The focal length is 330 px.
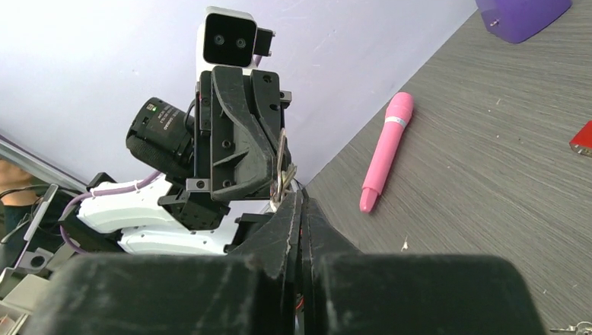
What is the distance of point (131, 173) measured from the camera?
72.9cm

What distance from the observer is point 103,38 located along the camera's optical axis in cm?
61.6

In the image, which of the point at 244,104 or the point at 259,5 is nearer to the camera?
the point at 244,104

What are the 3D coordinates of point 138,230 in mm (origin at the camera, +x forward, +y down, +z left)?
(507, 95, 239)

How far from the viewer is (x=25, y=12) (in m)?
0.579

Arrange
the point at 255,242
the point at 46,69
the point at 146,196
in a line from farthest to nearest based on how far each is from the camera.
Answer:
the point at 46,69 > the point at 146,196 > the point at 255,242

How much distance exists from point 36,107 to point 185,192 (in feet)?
1.601

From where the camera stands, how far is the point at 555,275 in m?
0.284

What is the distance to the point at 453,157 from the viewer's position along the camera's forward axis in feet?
1.507

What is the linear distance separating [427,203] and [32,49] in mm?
722

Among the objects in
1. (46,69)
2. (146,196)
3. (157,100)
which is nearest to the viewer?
(157,100)

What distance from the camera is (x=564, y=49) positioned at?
0.422 m

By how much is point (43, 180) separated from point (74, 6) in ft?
1.124

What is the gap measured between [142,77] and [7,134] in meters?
0.281

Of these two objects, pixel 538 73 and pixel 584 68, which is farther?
pixel 538 73

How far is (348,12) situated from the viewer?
2.210ft

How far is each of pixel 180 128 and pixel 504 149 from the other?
1.256 feet

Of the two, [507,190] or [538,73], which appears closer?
[507,190]

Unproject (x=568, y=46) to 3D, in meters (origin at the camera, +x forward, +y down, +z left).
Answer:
(0.420, -0.162, -0.363)

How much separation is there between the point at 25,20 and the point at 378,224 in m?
0.691

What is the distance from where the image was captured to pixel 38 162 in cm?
66.4

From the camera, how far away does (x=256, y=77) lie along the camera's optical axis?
257 mm

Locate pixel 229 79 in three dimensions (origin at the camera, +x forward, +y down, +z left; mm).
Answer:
(246, -65, 49)
